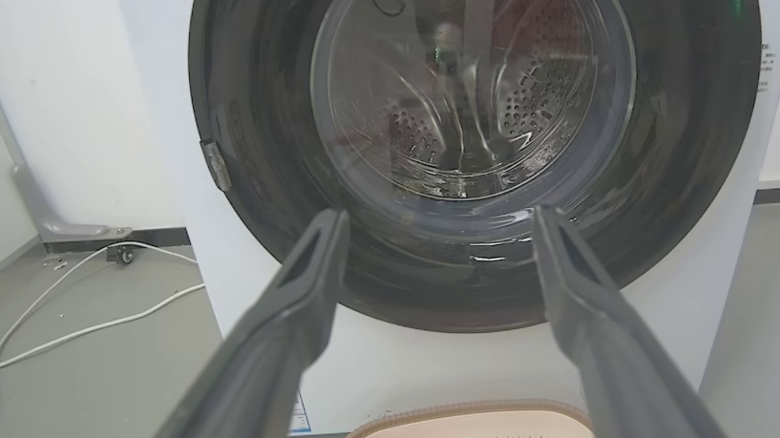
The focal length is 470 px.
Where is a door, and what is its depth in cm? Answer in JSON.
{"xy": [702, 112], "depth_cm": 41.1}
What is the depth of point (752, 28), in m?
0.37
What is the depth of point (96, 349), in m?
0.85
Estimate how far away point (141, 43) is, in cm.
40.0
